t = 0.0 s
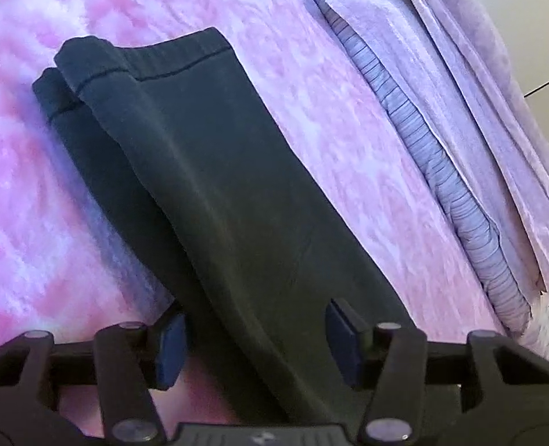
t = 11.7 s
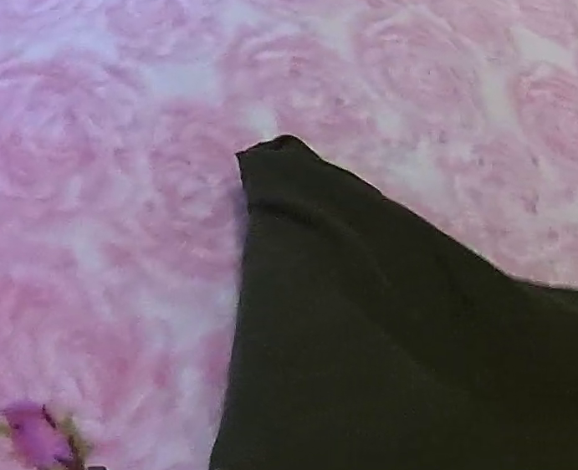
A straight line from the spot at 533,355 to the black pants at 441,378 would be 58 mm long.
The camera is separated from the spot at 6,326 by 271 mm.
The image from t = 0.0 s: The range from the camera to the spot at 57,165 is 132 mm.
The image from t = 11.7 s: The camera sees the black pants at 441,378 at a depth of 298 mm.
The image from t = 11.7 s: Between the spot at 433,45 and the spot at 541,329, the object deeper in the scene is the spot at 433,45.
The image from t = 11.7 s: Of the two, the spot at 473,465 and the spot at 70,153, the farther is the spot at 70,153.
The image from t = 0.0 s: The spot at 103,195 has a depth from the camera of 137 mm.
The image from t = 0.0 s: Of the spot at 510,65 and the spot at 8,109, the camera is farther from the spot at 510,65.
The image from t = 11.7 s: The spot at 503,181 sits 459 mm from the camera.
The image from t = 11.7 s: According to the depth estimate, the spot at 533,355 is 313 mm from the camera.
